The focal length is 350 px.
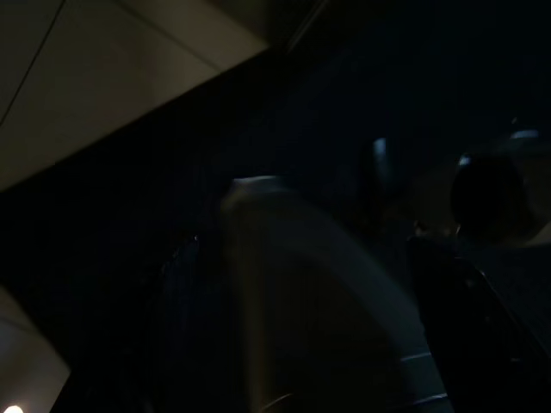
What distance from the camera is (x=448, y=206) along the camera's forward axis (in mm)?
337

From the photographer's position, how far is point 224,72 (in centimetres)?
56.6

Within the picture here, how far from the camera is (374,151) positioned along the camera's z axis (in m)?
0.566

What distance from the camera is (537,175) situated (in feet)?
0.811

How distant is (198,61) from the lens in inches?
22.23

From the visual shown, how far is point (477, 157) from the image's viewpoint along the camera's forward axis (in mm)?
298

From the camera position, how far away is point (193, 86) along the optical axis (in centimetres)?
57.0

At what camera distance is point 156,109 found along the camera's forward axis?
572mm

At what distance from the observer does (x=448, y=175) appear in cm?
33.9
